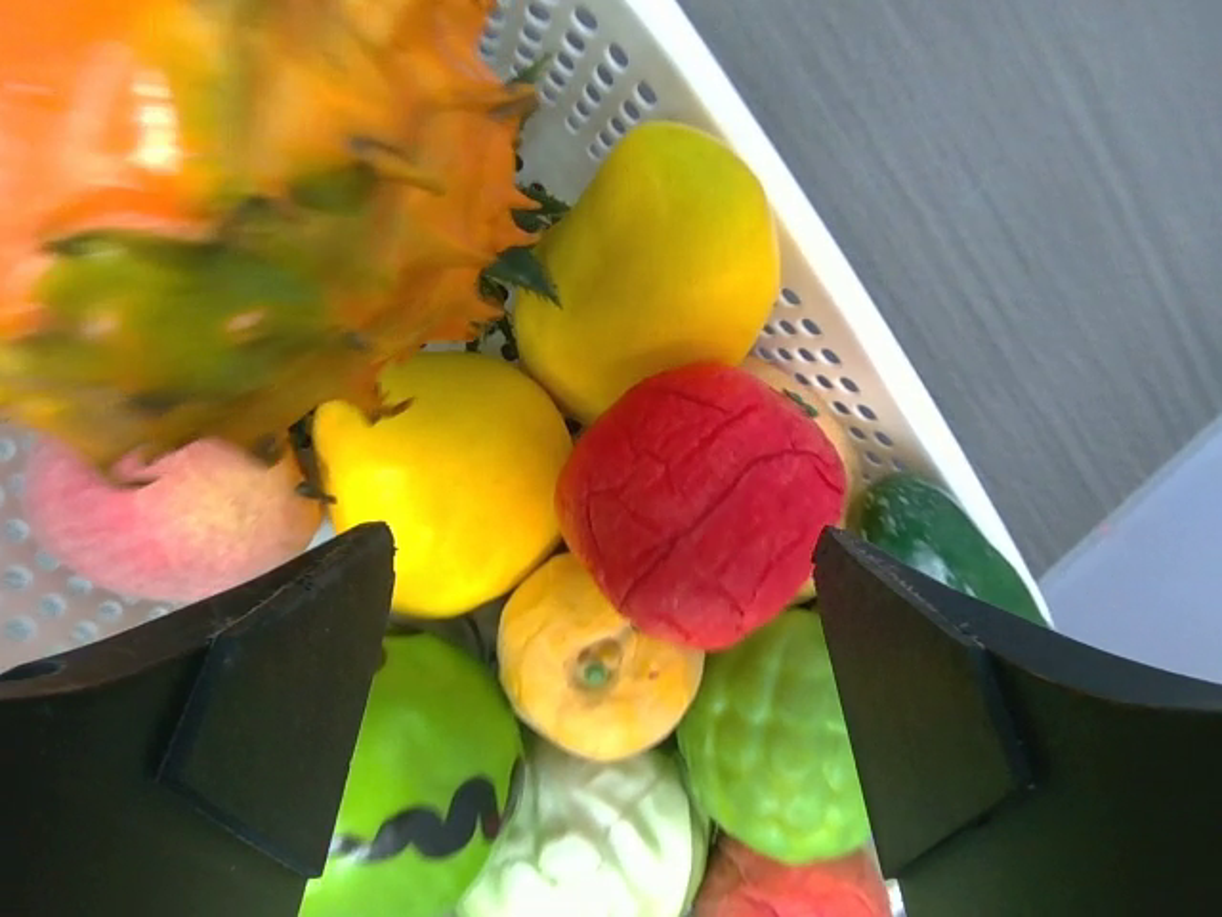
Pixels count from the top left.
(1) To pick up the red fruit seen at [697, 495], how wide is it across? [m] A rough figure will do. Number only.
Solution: 0.06
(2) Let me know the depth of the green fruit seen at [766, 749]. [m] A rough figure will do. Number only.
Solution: 0.21
